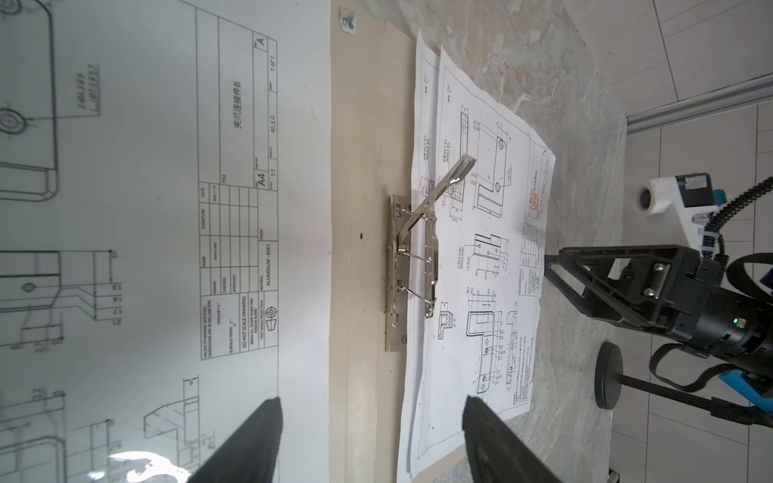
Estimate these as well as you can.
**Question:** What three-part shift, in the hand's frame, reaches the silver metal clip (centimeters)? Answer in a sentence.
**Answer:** Go 2.3 cm to the right, 2.5 cm up and 11.7 cm forward.

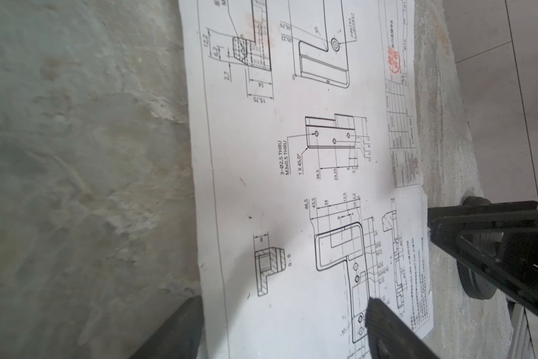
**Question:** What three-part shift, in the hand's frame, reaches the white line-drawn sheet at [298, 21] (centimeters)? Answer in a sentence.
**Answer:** Go 0.9 cm to the right, 10.0 cm up and 10.1 cm forward.

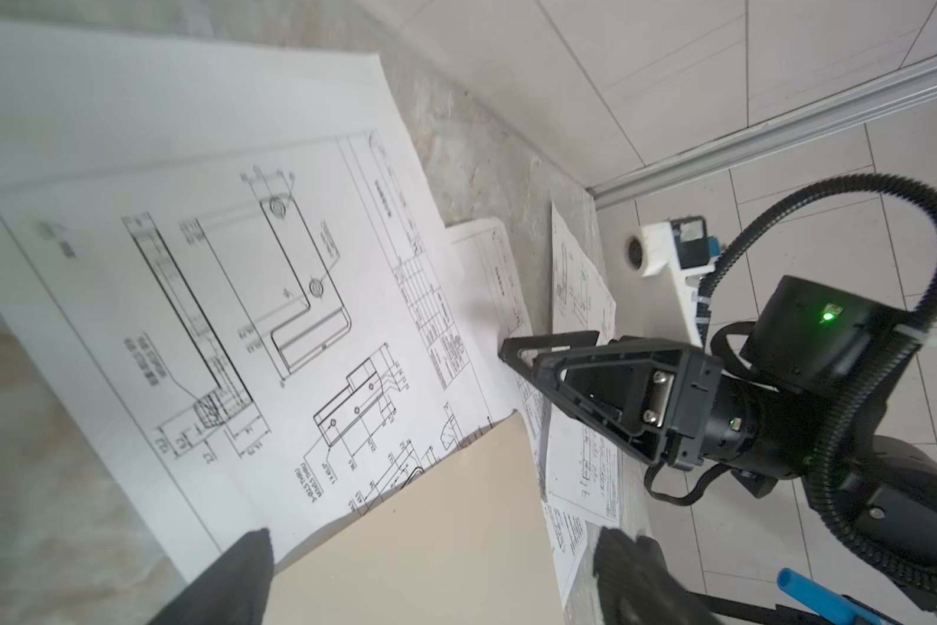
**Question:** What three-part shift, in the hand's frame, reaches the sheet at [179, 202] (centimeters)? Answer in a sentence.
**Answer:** Go 8.5 cm to the left, 6.1 cm up and 7.6 cm forward.

